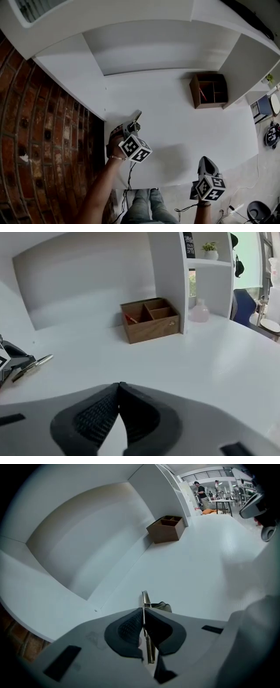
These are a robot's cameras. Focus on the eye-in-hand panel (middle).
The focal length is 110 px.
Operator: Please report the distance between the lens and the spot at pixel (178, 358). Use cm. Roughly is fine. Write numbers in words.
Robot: twenty-nine centimetres
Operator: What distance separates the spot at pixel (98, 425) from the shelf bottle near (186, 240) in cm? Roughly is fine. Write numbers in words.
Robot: fifty centimetres
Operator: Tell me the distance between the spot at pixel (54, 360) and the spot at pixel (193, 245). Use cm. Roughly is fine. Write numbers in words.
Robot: sixty-six centimetres
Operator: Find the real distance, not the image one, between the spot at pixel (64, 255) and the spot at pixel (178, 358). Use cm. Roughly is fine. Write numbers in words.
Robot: sixty-eight centimetres
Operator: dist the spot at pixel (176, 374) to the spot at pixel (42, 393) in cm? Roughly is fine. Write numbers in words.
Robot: thirty-four centimetres
